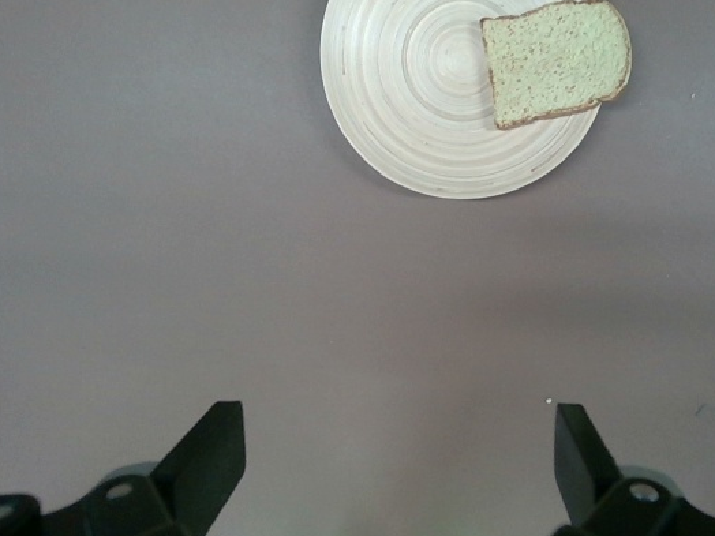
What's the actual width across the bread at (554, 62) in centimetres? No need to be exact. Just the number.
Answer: 14
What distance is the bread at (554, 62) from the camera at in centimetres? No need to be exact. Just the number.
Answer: 54
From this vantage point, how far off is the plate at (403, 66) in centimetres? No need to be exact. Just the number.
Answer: 58
